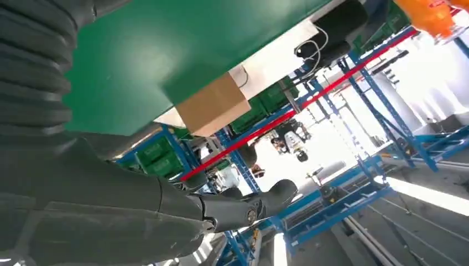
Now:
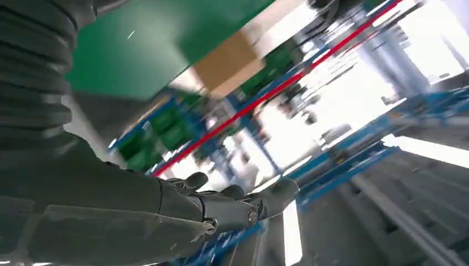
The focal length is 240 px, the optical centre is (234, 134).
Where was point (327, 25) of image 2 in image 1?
[315, 71]
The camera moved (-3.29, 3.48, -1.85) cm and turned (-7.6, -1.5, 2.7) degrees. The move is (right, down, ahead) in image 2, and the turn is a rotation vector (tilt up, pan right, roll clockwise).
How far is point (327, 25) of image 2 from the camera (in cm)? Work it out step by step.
Match in image 1: (315, 71)
Lens distortion: small
Corrected for the turn = (315, 71) rotated by (7.6, 1.5, -2.7) degrees = (322, 31)
Shift in y = 31 - 25 = 6 px, too small to triangulate
Depth by eye ≈ 86.2 cm
